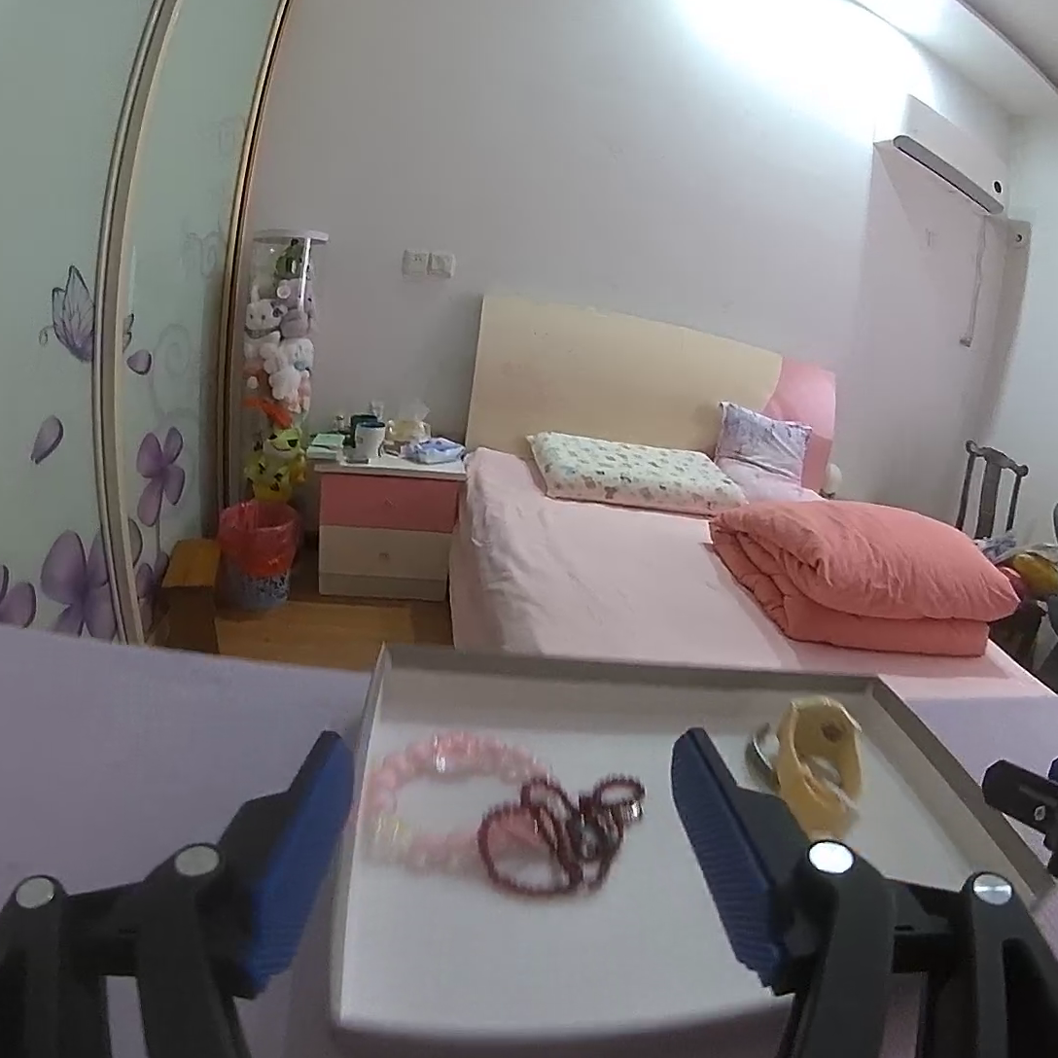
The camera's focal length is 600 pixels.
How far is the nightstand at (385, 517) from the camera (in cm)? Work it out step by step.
True span: about 46.4 cm
Edges: (382, 597), (389, 456)
Apparent span = sqrt((389 - 382)^2 + (597 - 456)^2) = 141 px
Depth = focal length * true span / apparent span = 600 * 46.4 / 141 = 197.4 cm
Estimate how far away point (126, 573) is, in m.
1.26
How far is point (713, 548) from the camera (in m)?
1.58
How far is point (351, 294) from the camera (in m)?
1.83
